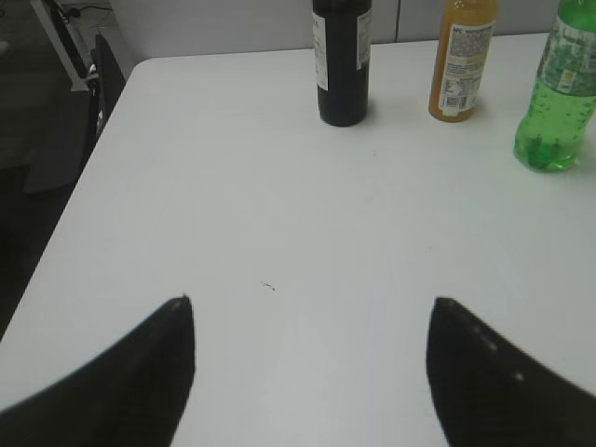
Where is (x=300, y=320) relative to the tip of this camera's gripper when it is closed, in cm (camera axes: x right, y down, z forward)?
(-0.3, 5.7, 25.1)

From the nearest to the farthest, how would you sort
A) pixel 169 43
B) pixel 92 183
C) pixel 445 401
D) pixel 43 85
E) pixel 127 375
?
pixel 127 375 < pixel 445 401 < pixel 92 183 < pixel 169 43 < pixel 43 85

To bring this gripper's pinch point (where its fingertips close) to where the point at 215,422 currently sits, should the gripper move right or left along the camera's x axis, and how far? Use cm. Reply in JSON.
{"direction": "left", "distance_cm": 6.3}

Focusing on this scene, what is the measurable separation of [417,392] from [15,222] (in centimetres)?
57.0

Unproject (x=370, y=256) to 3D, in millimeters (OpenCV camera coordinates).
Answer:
(62, 41, 406)

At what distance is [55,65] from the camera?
1996mm

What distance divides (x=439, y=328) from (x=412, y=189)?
35.6 centimetres

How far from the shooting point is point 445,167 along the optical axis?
0.471 meters

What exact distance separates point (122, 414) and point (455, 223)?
1.262 feet

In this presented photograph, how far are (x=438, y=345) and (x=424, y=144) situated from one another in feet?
1.352

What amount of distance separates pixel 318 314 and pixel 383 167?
18.3 centimetres

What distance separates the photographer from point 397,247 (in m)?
0.410

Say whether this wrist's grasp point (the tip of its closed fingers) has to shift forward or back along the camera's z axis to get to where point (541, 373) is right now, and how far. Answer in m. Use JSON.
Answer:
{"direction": "back", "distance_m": 0.037}

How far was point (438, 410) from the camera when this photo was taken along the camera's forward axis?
11.2cm

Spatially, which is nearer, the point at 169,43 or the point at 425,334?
the point at 425,334

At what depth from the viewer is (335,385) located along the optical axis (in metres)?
0.335

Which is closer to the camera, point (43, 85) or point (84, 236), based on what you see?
point (84, 236)

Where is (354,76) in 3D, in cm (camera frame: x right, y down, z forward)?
(5.7, -14.3, 48.8)

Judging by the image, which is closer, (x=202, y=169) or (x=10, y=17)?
(x=202, y=169)

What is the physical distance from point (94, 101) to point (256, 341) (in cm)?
47.7

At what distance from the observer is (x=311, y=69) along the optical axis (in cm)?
62.1

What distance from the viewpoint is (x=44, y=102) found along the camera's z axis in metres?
1.812

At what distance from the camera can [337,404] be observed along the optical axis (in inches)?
12.84

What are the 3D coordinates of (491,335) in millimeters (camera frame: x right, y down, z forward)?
(40, 26, 97)

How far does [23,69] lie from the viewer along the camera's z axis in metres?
1.995

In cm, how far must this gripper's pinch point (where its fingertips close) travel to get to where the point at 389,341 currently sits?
25.1

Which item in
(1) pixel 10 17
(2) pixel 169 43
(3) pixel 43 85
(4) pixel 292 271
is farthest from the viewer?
(1) pixel 10 17
